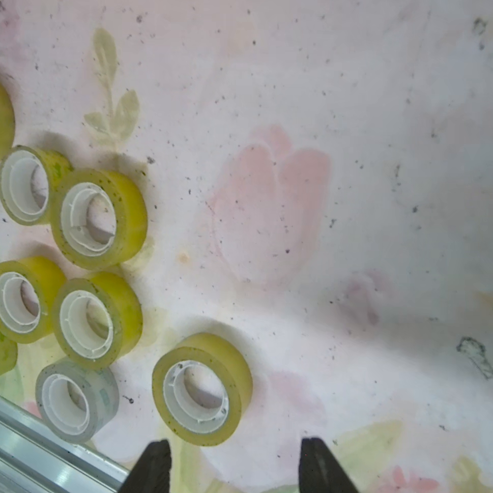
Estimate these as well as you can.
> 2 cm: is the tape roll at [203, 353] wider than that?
Yep
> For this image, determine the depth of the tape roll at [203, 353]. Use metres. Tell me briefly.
The depth of the tape roll at [203, 353] is 0.161 m.
